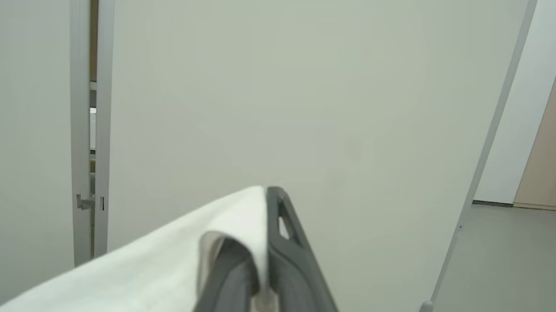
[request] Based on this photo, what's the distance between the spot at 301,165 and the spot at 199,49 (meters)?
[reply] 0.369 m
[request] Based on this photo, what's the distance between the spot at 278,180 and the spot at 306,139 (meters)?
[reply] 0.126 m
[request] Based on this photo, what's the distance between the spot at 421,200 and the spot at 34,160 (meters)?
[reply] 0.991 m
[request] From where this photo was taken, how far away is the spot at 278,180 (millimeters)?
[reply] 839 mm
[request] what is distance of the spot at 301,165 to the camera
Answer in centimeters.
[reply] 84.4 cm
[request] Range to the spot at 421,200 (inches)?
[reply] 37.3 in
